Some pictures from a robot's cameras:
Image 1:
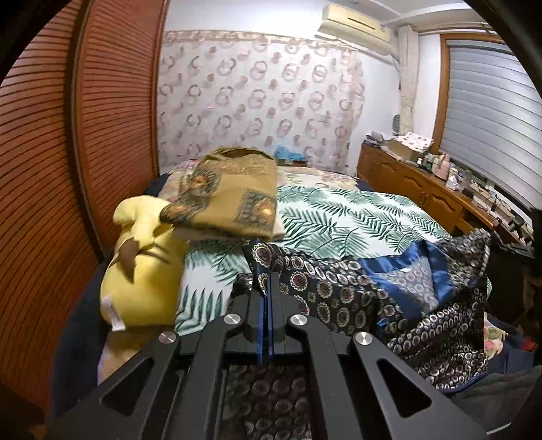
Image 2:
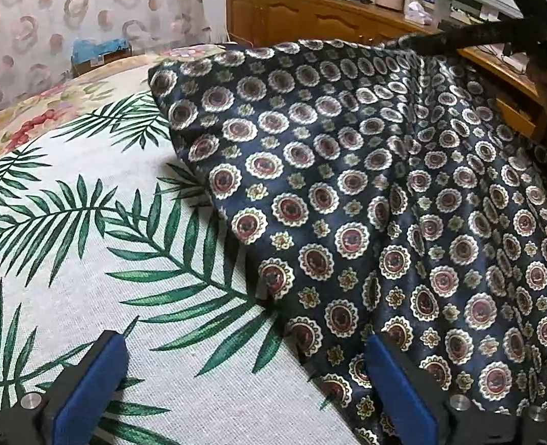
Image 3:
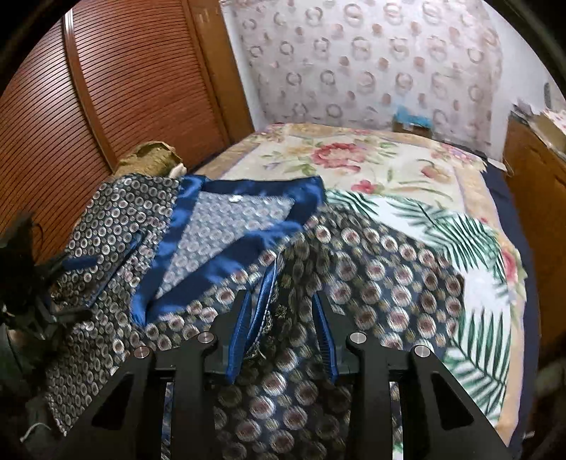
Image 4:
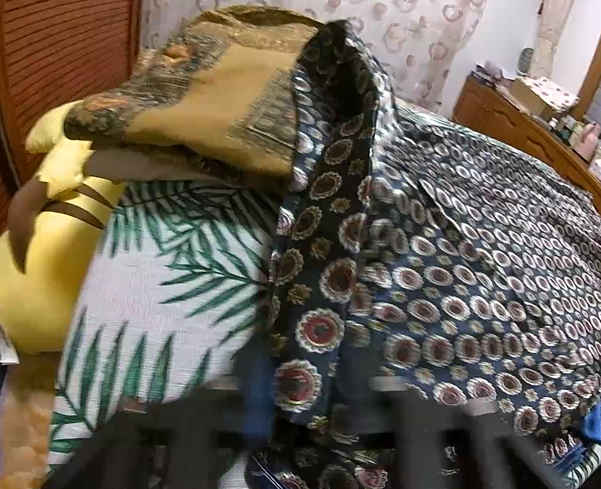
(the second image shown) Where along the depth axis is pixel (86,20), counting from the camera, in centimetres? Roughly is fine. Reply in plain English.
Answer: 124cm.
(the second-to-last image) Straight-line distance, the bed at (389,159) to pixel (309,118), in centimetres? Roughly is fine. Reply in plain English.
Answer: Somewhere around 127cm.
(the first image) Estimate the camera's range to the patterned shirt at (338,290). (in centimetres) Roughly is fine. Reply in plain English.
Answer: Roughly 14cm from the viewpoint.
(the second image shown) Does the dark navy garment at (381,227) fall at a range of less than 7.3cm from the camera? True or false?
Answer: False.
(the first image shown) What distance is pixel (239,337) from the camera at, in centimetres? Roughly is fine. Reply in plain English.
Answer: I'd estimate 7cm.
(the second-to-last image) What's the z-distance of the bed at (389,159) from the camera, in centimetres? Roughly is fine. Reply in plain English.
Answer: Estimated at 81cm.
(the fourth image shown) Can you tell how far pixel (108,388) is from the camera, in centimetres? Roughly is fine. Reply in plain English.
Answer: Estimated at 9cm.
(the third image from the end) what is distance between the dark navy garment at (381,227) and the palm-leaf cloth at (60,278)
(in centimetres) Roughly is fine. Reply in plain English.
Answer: ~15cm
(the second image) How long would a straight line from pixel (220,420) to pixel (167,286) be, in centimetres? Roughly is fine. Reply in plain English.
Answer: My estimate is 6cm.
